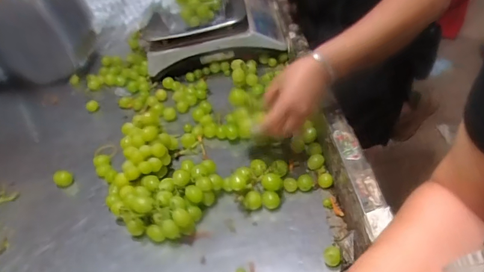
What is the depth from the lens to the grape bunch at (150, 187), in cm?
63.0
